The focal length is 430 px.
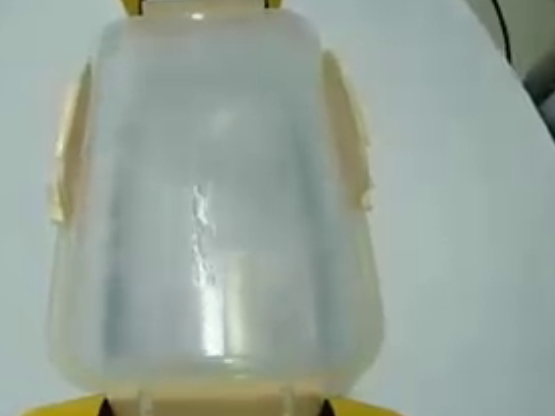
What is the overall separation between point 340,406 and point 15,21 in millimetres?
384

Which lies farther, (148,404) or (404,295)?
(404,295)

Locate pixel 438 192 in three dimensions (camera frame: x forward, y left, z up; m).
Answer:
(0.238, -0.095, 0.009)

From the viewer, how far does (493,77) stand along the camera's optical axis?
291 mm

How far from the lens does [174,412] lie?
104 millimetres

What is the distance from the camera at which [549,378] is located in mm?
190

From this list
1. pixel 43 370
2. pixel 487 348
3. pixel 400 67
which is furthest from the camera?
pixel 400 67

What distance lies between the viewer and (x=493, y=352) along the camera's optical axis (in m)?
0.197

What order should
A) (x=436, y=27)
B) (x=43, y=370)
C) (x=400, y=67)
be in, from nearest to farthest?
1. (x=43, y=370)
2. (x=400, y=67)
3. (x=436, y=27)

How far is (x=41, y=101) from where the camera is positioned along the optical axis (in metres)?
0.254

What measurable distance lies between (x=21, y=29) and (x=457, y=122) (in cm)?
35.2

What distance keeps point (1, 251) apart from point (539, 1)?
8.354 feet

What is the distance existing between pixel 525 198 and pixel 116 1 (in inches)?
13.56

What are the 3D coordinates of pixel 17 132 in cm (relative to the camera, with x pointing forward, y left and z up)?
(24.2, 17.1, 5.1)

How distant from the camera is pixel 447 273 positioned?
215 mm

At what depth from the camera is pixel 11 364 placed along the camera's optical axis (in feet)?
0.576

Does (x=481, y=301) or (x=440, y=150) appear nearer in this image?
(x=481, y=301)

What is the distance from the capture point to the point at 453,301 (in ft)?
0.684

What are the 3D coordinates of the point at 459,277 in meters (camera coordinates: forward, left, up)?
(0.215, -0.099, -0.037)

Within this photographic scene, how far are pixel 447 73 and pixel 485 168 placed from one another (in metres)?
0.082

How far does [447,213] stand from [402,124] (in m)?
0.064

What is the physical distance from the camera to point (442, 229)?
0.228m

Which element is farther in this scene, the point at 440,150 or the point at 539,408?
the point at 440,150
